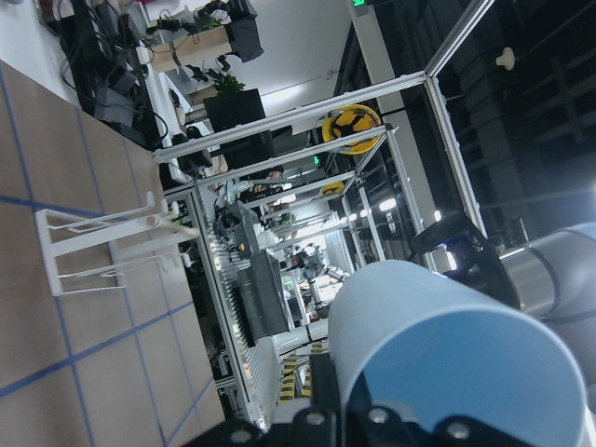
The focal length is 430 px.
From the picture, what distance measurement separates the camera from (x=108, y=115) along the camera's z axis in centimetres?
111.1

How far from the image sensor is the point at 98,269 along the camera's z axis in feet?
2.546

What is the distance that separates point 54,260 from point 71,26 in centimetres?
73.2

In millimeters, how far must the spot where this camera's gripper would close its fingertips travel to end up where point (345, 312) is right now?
26

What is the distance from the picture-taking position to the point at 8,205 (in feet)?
1.936

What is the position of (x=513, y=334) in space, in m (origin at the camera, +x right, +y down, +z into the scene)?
(0.075, 0.039, 0.153)

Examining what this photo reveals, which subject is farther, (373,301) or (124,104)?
(124,104)

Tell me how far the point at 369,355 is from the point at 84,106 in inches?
46.28

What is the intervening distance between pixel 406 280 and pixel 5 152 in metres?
0.662

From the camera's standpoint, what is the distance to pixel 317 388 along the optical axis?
0.131 meters

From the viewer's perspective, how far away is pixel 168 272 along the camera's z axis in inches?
46.50

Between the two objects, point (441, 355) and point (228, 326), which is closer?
point (441, 355)

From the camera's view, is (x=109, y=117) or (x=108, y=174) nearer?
(x=108, y=174)

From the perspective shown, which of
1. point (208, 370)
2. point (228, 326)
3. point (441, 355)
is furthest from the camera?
point (228, 326)

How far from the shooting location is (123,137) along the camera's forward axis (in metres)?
1.151

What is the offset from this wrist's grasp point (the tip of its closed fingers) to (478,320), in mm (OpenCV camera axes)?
(58, -19, 12)

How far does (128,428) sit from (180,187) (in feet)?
4.474

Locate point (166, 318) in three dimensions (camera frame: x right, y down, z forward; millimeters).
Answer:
(-333, 230, 1070)

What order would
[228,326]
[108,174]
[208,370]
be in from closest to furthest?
[108,174], [208,370], [228,326]

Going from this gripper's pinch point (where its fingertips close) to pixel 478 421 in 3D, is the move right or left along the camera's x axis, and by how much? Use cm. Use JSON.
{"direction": "right", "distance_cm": 3.2}

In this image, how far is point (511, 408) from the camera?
15.9cm

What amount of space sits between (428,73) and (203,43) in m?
1.225

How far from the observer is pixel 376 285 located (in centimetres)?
17.2

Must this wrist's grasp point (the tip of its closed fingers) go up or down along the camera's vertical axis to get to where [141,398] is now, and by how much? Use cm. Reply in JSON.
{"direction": "down", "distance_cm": 26.7}

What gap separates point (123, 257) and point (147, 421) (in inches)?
12.77

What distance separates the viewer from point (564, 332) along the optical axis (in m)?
0.465

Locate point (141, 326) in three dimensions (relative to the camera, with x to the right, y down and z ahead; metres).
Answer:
(-0.334, 0.212, 0.903)
